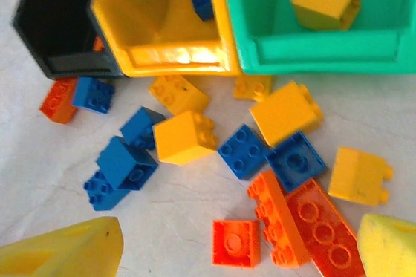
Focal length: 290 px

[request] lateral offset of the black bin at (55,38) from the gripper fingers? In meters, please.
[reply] 0.205 m left
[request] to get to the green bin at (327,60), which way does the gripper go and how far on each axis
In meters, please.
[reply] 0.061 m right, then 0.022 m up, then 0.127 m forward
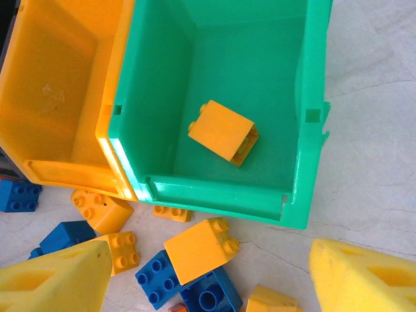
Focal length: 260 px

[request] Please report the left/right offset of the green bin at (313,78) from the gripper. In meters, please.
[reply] 0.051 m right
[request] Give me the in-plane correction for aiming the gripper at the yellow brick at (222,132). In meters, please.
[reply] 0.010 m right, then 0.009 m up
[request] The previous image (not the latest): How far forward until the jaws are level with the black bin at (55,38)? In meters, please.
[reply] 0.266 m
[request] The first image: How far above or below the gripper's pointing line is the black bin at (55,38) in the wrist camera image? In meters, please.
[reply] 0.012 m up
